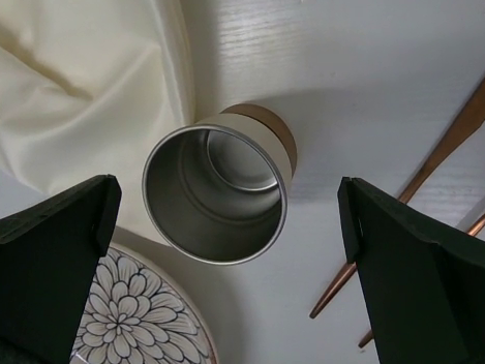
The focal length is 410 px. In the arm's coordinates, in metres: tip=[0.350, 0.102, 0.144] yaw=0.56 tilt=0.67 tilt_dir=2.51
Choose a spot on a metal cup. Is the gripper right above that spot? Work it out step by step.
Metal cup: at (218, 175)
Where the gripper would land: (263, 145)
Error right in the image ≈ -0.047 m
Error up in the image ≈ -0.043 m
Image right, in the arm's axes = (cos(yaw), sin(yaw)) = (cos(0.56), sin(0.56)) = (0.847, 0.531)
Image up, in the arm's axes = (-sin(yaw), cos(yaw)) = (-0.531, 0.847)
Move = error right · image right + error up · image up = -0.047 · (0.847, 0.531) + (-0.043) · (-0.531, 0.847) = (-0.017, -0.061) m
Goal = tip + move = (0.350, 0.102) + (-0.017, -0.061) = (0.333, 0.041) m
Length of the move = √((-0.017)² + (-0.061)²) = 0.063 m
Lined up (within 0.02 m)? 0.063 ≥ 0.02, so no
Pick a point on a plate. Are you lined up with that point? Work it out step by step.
Plate: at (143, 333)
Where the gripper would land: (263, 145)
Error right in the image ≈ -0.119 m
Error up in the image ≈ -0.197 m
Image right, in the arm's axes = (cos(yaw), sin(yaw)) = (cos(0.56), sin(0.56)) = (0.847, 0.531)
Image up, in the arm's axes = (-sin(yaw), cos(yaw)) = (-0.531, 0.847)
Move = error right · image right + error up · image up = -0.119 · (0.847, 0.531) + (-0.197) · (-0.531, 0.847) = (0.004, -0.230) m
Goal = tip + move = (0.350, 0.102) + (0.004, -0.230) = (0.354, -0.128) m
Length of the move = √(0.004² + (-0.230)²) = 0.230 m
Lined up (within 0.02 m)? 0.230 ≥ 0.02, so no
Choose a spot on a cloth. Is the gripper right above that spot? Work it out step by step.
Cloth: at (46, 53)
Where the gripper would land: (263, 145)
Error right in the image ≈ -0.178 m
Error up in the image ≈ 0.038 m
Image right, in the arm's axes = (cos(yaw), sin(yaw)) = (cos(0.56), sin(0.56)) = (0.847, 0.531)
Image up, in the arm's axes = (-sin(yaw), cos(yaw)) = (-0.531, 0.847)
Move = error right · image right + error up · image up = -0.178 · (0.847, 0.531) + 0.038 · (-0.531, 0.847) = (-0.171, -0.062) m
Goal = tip + move = (0.350, 0.102) + (-0.171, -0.062) = (0.179, 0.040) m
Length of the move = √((-0.171)² + (-0.062)²) = 0.182 m
Lined up (within 0.02 m)? 0.182 ≥ 0.02, so no
